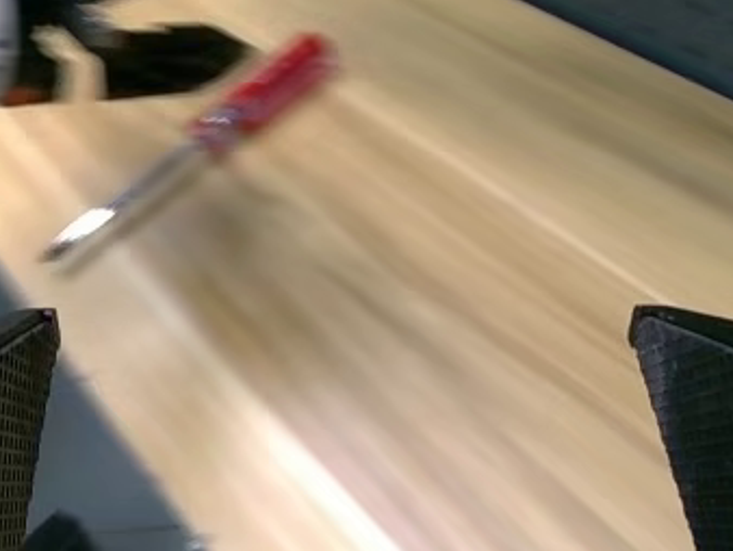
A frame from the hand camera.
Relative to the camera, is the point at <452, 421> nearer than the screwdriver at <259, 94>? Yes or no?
Yes
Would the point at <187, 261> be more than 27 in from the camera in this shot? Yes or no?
No
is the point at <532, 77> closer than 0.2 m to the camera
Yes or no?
No
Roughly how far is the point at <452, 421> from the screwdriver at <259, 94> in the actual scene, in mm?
Estimated: 195 mm.
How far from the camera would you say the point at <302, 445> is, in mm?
Its depth is about 334 mm.
